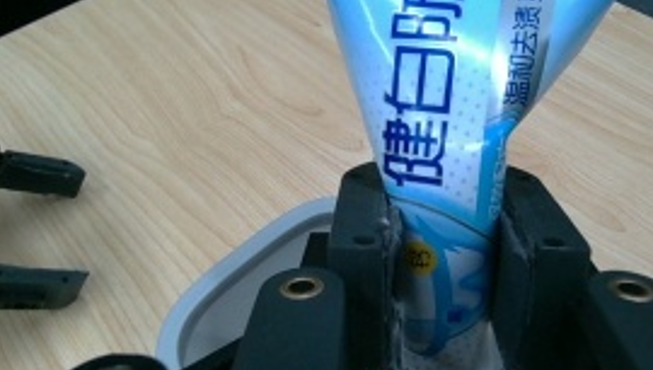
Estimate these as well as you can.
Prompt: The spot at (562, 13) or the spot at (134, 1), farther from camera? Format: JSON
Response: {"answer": "spot at (134, 1)"}

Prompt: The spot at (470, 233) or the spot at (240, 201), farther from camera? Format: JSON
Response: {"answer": "spot at (240, 201)"}

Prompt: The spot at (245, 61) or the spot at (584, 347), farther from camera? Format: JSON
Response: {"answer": "spot at (245, 61)"}

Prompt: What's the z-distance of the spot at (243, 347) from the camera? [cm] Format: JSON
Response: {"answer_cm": 6.2}

